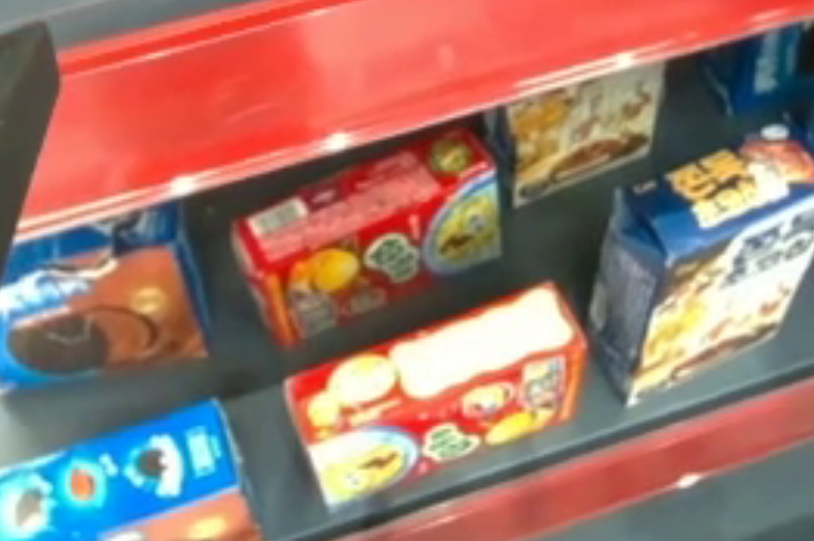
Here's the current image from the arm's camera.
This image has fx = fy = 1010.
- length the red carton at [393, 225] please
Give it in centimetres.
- 15.7 centimeters or so.
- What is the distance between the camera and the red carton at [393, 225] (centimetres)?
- Estimated at 60.1 centimeters.
